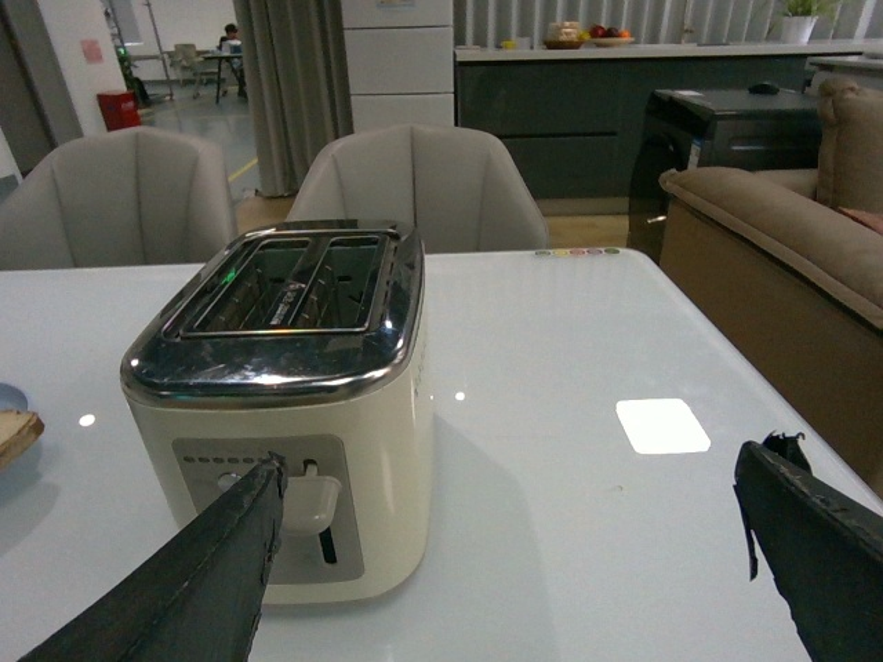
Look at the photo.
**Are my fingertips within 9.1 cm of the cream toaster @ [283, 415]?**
nope

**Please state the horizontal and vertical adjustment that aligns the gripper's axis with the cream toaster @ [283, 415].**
left 8.3 cm, down 8.9 cm

